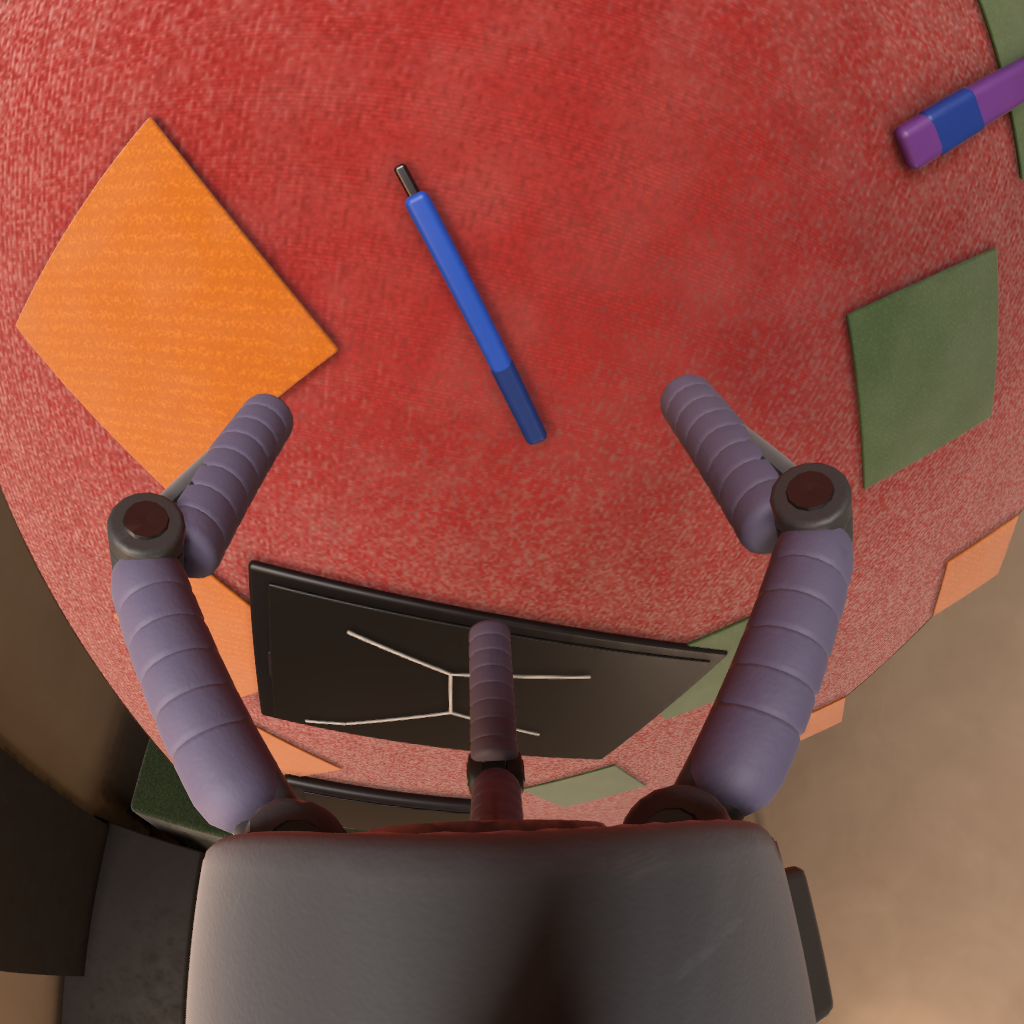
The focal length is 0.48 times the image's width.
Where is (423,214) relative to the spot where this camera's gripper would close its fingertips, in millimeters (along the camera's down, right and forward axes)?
(-129, -31, 62)

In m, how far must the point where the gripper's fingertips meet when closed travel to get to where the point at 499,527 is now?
0.198

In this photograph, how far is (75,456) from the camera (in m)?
0.260

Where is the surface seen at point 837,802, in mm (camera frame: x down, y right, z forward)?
(1353, 1516, 1674)

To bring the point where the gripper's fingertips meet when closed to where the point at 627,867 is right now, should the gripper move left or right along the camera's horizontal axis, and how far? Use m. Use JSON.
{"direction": "right", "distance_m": 0.017}

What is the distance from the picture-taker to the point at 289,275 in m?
0.210

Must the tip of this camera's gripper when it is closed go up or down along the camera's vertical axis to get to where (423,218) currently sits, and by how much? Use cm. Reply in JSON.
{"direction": "up", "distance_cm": 12.8}

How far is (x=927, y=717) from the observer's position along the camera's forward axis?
136.6 cm

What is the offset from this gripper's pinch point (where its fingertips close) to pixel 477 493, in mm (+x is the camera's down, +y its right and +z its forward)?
(-8, -13, 178)

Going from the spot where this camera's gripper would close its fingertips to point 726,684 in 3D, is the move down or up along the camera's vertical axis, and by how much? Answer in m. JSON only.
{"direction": "down", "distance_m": 0.027}

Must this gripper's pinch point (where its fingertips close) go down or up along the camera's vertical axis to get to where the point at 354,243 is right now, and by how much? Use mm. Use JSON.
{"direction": "up", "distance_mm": 124}

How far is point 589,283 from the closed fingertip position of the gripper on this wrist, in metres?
0.152

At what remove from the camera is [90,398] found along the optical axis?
0.753 feet

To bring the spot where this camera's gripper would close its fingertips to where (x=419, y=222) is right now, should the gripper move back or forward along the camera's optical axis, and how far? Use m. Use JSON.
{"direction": "forward", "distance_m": 0.064}

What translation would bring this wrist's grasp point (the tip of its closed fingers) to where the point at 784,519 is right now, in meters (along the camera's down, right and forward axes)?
(0.005, 0.050, -0.062)

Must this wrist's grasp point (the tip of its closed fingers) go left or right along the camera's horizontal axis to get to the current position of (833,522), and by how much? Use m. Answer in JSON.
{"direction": "right", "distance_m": 0.056}

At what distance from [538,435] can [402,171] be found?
6.16 inches

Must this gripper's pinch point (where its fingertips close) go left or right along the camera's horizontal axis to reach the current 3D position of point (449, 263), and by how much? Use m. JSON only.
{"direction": "left", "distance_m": 0.021}
